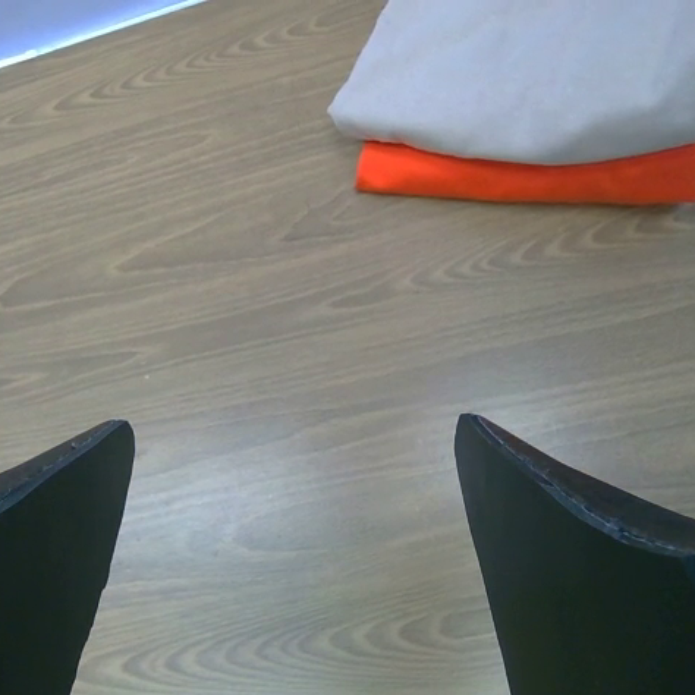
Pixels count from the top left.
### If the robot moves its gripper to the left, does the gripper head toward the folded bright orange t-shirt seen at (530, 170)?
no

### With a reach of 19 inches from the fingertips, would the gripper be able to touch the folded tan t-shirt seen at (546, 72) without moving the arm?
yes

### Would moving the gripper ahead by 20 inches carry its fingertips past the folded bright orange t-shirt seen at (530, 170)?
yes

